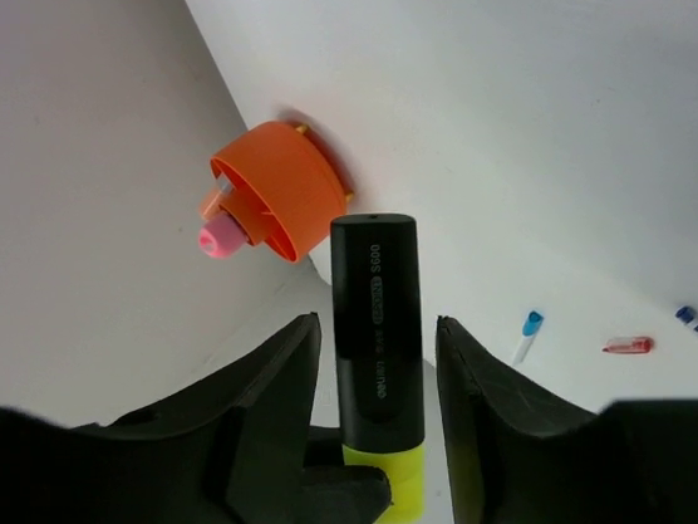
Operator: If the blue pen located at (686, 314) tows the yellow cap located at (404, 466) behind it, which way is the pair heading in the image, left or right?
Robot: right
Operator: Does the blue pen located at (686, 314) fail to be farther from the lens than the yellow cap located at (404, 466)?
Robot: no
Operator: For 'the gripper does not have the blue pen located at (686, 314) on its ___ side' to be accurate in the camera view, which word goes in the blank, right or left?
Robot: left
